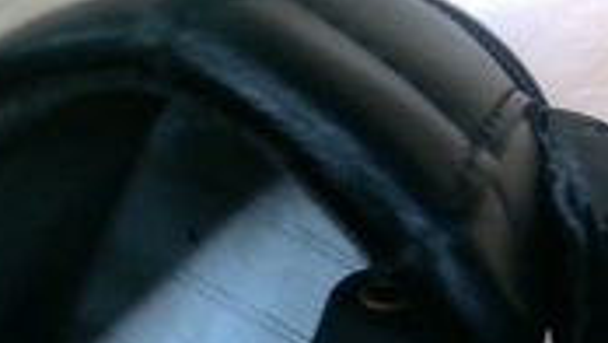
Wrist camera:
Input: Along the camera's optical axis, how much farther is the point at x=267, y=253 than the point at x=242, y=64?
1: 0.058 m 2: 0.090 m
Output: 2
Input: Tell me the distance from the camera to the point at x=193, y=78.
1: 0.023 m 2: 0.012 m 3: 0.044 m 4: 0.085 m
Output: 4
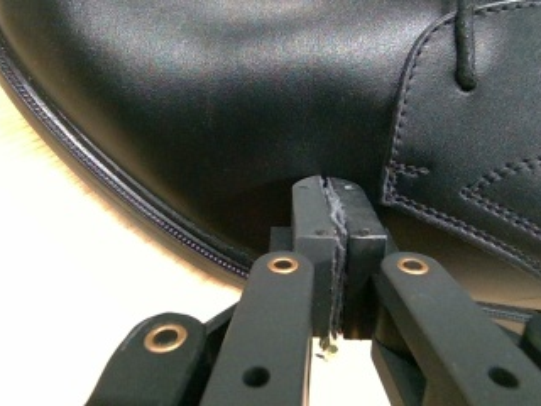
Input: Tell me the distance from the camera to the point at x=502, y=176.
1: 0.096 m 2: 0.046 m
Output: 1
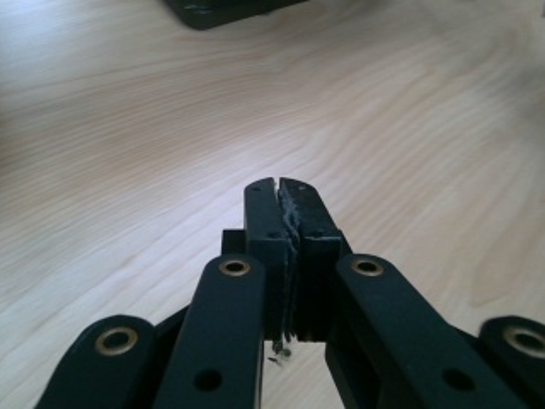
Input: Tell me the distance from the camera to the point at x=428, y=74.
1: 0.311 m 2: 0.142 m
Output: 1
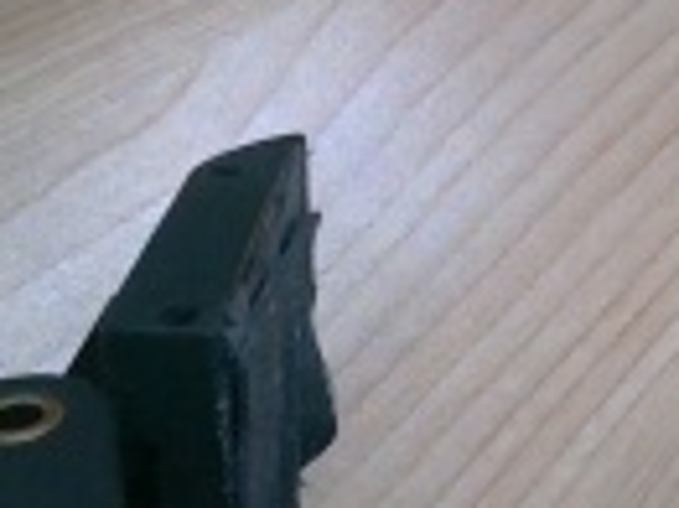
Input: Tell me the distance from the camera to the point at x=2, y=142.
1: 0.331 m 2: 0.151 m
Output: 2
